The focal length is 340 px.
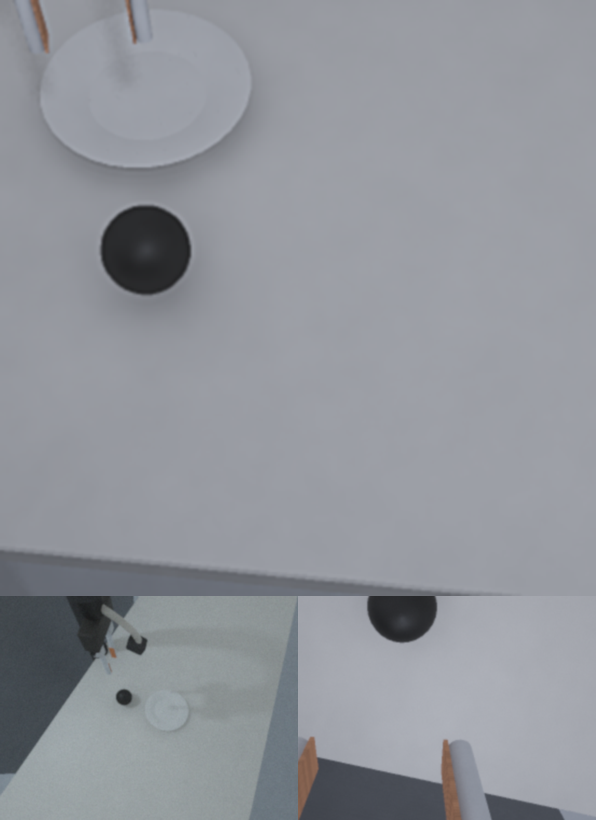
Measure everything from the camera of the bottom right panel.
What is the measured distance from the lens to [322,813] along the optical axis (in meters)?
0.712

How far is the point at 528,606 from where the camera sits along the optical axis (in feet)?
1.175

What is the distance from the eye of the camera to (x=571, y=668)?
397 mm

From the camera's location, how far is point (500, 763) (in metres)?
0.451

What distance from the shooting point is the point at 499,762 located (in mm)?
450

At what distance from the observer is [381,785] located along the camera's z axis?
844 mm

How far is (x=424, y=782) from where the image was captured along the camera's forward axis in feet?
2.984

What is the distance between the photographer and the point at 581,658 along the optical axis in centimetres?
39.2
